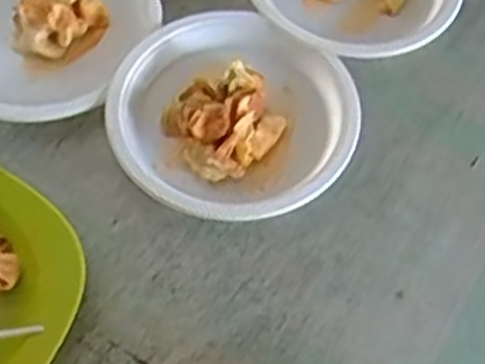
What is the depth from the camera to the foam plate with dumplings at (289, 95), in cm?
69.1
